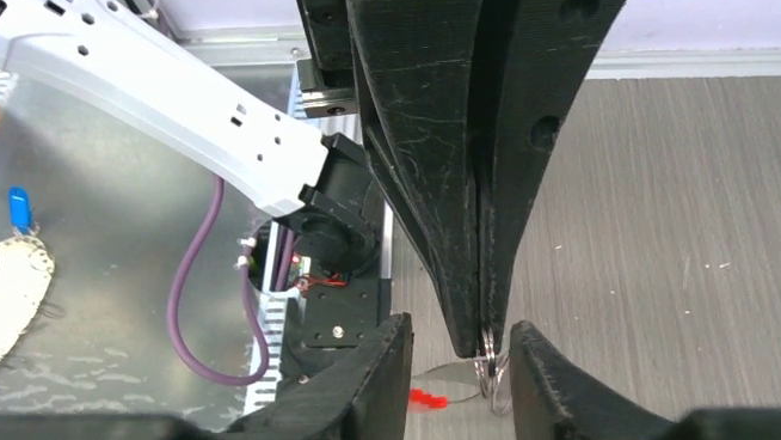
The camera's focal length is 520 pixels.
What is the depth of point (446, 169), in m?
0.123
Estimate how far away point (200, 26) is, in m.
0.633
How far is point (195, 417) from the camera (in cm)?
45.9
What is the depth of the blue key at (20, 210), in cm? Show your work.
True size ≈ 4.9 cm
Edge pixels: (18, 186), (22, 234)
Size in the image = sqrt((22 - 18)^2 + (234 - 186)^2) = 48 px
Distance from the camera = focal length * true size / size in the image = 520 * 4.9 / 48 = 53.1 cm
